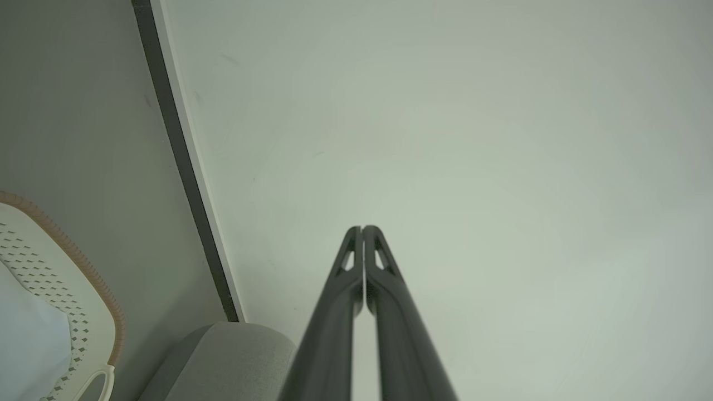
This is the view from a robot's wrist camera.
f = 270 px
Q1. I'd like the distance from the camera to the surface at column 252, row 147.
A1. 67.1 centimeters

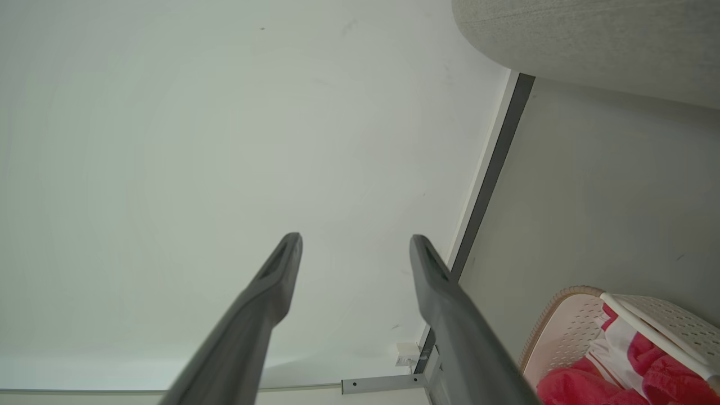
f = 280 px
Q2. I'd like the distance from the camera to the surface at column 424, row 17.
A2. 52.6 centimeters

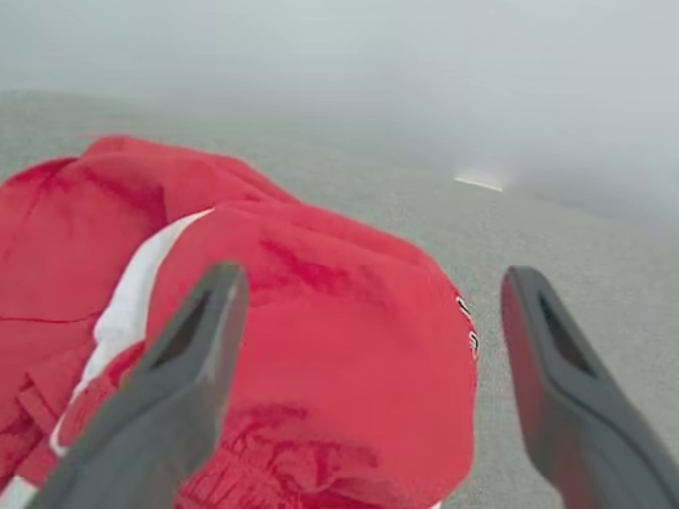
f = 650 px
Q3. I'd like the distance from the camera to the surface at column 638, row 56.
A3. 62.0 centimeters

